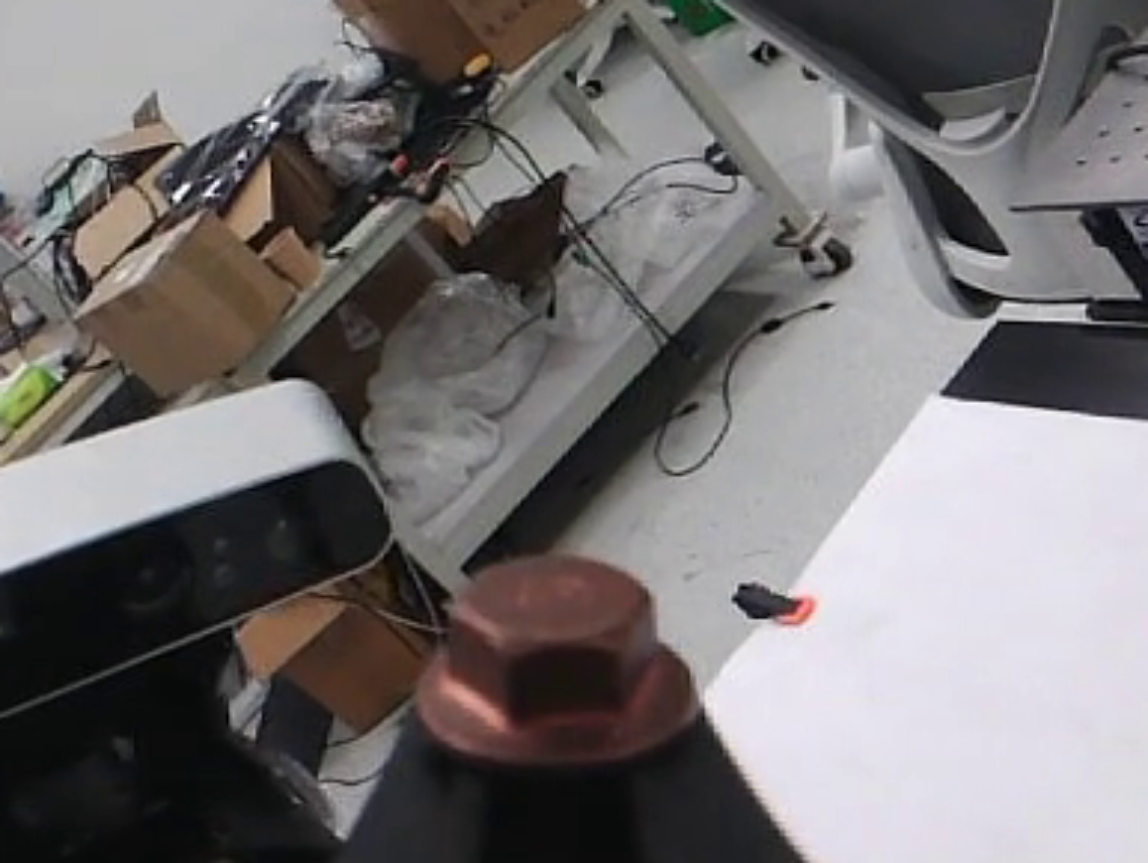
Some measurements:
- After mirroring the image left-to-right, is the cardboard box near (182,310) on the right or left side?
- Right
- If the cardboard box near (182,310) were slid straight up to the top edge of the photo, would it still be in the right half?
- No
